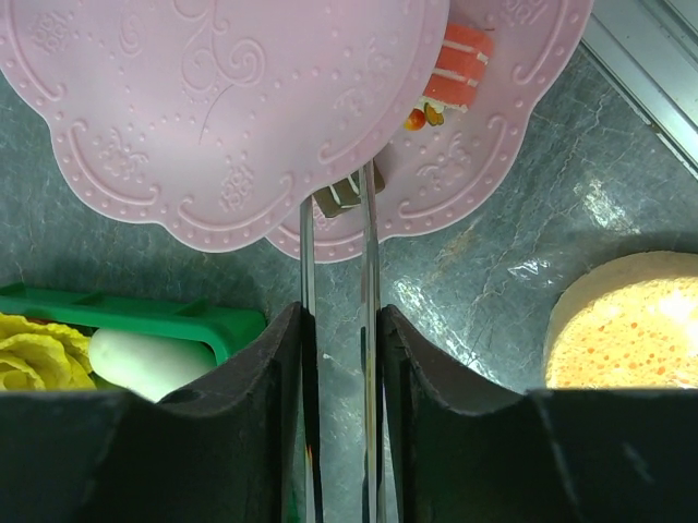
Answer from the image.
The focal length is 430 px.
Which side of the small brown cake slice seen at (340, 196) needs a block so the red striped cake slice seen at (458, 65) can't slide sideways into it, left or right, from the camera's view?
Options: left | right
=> right
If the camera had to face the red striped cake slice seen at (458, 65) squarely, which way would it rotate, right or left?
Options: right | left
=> right
